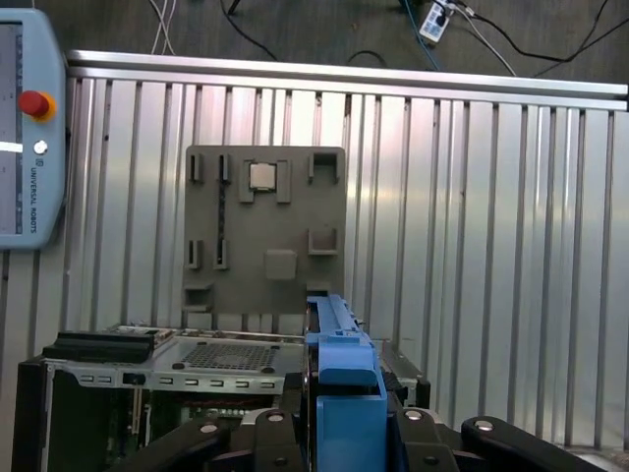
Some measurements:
[request] Distance of the teach pendant at (28, 129) from the lens? I need it in centimeters.
[reply] Approx. 47.5 cm
[request] Which of the two, the point at (418, 131) or the point at (550, 75), is further from the camera?
[reply] The point at (550, 75)
[request] The point at (471, 160) is how far from the camera? I need it in centimeters.
[reply] Approx. 52.4 cm
[request] Of the point at (319, 360) and the point at (91, 179), is the latter farther from the camera? Return a boolean.
[reply] True
[request] Check: the point at (264, 91) nearer than 100 cm to camera? Return a boolean.
[reply] True
[request] camera to the point at (563, 371) distance pls
I need it in centimeters.
[reply] Approx. 51.9 cm
